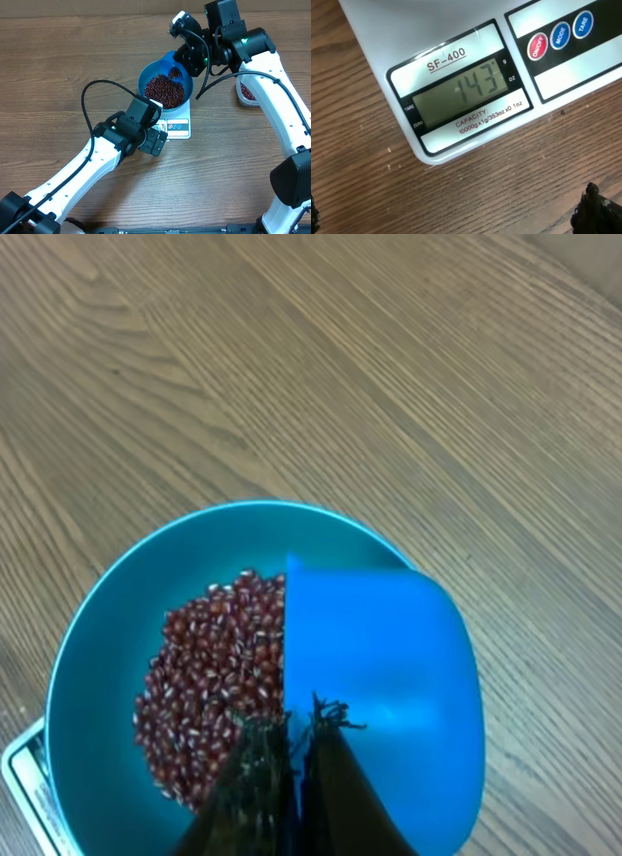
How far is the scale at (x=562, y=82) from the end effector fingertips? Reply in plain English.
Straight-line range from the fingertips to the scale at (x=562, y=82): 10.4 centimeters.
